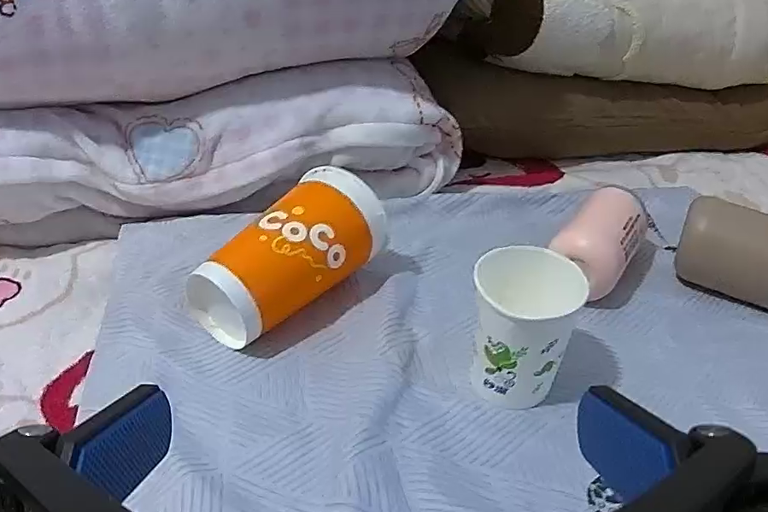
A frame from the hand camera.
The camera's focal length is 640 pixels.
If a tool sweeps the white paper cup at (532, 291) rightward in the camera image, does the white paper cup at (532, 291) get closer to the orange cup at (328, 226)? no
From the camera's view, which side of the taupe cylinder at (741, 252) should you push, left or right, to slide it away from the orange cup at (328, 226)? left
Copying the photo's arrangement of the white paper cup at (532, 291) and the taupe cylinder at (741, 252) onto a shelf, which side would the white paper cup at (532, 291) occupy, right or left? left
